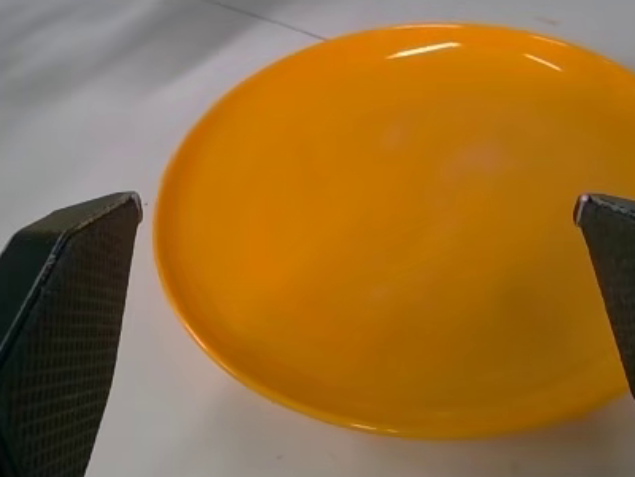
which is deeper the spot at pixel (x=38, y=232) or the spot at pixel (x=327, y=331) the spot at pixel (x=327, y=331)
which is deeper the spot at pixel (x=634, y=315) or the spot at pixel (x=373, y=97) the spot at pixel (x=373, y=97)
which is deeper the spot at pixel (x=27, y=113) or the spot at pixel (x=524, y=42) the spot at pixel (x=27, y=113)
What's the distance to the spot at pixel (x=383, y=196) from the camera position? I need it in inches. about 9.7 inches
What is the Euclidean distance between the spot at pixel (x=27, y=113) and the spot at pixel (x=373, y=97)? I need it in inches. about 7.6 inches
